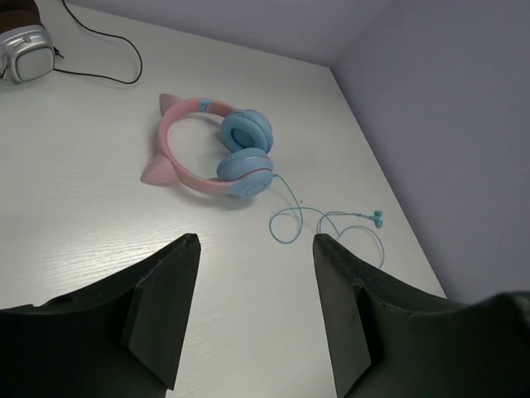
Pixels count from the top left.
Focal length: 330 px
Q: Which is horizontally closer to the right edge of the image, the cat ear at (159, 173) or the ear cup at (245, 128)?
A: the ear cup
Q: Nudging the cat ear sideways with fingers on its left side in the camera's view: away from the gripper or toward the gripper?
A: toward the gripper
